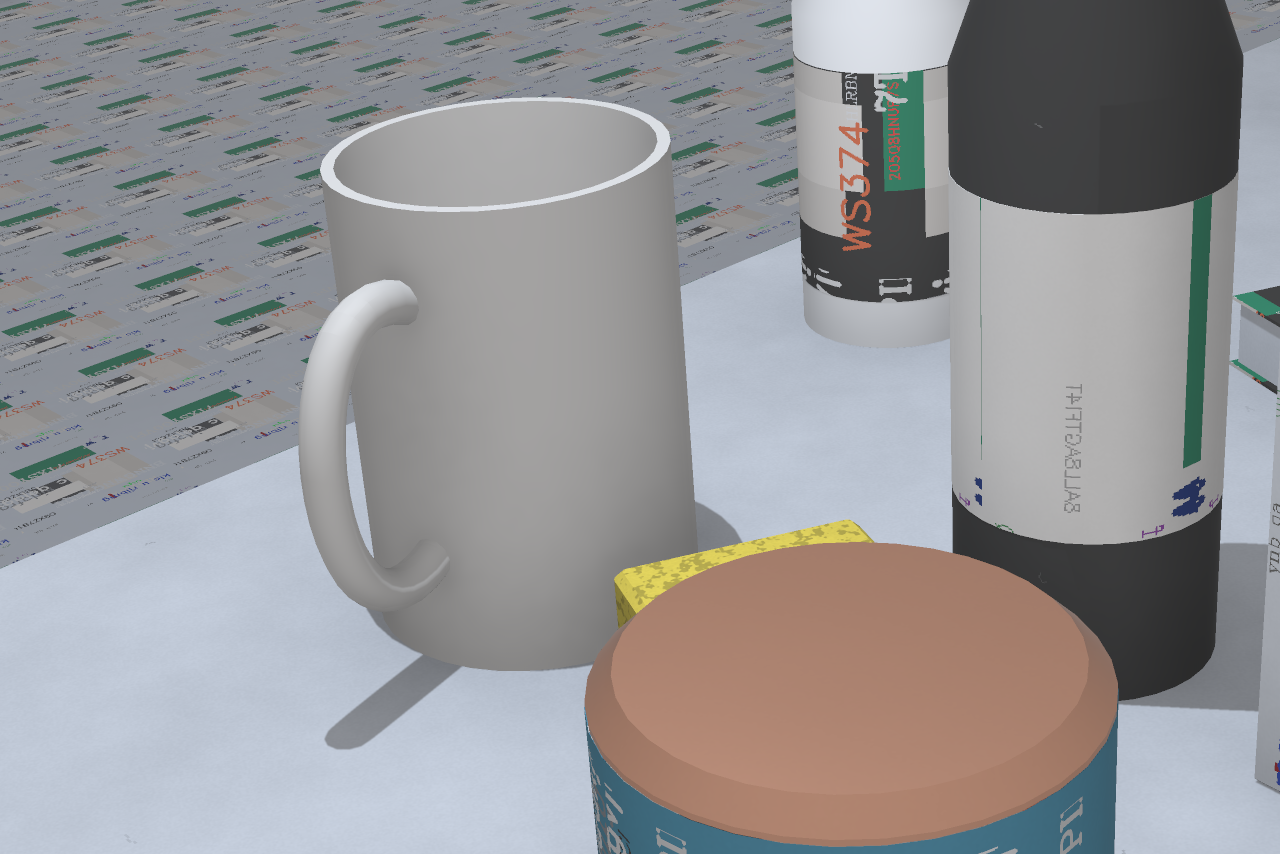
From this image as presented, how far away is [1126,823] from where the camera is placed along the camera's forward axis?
0.450m

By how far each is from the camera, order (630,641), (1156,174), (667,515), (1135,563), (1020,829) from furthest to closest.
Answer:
(667,515) → (1135,563) → (1156,174) → (630,641) → (1020,829)

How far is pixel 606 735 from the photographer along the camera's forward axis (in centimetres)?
29.9

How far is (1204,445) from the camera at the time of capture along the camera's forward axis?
0.473 meters

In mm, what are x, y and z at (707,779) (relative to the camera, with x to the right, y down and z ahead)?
(9, 45, 284)

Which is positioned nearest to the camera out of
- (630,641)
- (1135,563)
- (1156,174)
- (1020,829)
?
(1020,829)

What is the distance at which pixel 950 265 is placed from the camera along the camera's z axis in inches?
18.80

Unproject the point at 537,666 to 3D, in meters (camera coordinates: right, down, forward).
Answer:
(-0.024, 0.056, 0.519)

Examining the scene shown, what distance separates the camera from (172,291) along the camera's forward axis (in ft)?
9.066

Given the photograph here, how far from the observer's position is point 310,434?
0.466m

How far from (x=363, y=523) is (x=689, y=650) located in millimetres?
292

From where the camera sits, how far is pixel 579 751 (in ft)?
1.599

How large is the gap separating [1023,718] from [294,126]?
3.152 metres

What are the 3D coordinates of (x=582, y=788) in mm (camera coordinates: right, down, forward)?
(-12, 78, 475)

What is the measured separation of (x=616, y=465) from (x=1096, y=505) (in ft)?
0.355

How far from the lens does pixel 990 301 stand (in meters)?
0.462

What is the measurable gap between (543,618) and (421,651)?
0.035m

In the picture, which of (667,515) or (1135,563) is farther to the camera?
(667,515)

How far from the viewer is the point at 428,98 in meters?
3.433

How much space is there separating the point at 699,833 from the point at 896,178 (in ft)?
1.284

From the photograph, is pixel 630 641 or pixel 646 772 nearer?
pixel 646 772

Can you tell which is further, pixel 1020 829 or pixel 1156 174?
pixel 1156 174

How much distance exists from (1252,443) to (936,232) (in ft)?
0.381
